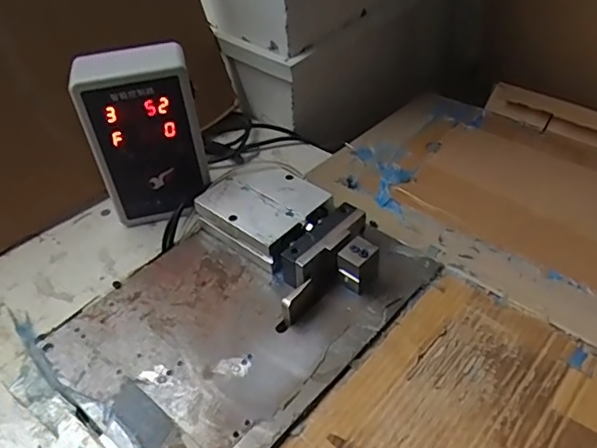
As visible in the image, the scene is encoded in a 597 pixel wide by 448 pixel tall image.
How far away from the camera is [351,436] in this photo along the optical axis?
40.9cm

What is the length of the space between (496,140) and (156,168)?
0.428 meters

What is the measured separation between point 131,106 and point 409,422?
37.8cm

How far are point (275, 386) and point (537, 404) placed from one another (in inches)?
8.21

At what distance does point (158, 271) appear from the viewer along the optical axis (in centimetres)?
54.3

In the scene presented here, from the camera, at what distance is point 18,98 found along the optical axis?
56.5cm

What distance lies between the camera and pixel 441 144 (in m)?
0.692

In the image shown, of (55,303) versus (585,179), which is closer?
(55,303)

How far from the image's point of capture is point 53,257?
0.580m

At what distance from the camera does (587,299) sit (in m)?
0.490

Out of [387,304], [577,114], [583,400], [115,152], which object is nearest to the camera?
[583,400]

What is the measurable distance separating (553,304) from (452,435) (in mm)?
164

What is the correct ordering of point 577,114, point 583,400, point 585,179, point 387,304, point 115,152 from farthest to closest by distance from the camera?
1. point 577,114
2. point 585,179
3. point 115,152
4. point 387,304
5. point 583,400

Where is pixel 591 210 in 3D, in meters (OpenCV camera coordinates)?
(0.314, -0.015, 0.575)

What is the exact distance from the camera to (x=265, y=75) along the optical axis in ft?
2.278

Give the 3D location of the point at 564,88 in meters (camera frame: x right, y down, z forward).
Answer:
(0.425, -0.217, 0.858)

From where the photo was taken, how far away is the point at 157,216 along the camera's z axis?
2.020 feet

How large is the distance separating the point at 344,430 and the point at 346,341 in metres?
0.076

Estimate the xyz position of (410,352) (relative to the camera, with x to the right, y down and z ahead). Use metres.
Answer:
(0.096, 0.110, 0.460)

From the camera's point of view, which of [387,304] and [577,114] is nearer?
[387,304]

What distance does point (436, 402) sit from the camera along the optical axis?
427mm

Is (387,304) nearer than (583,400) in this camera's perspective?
No

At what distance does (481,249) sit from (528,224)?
0.076 m
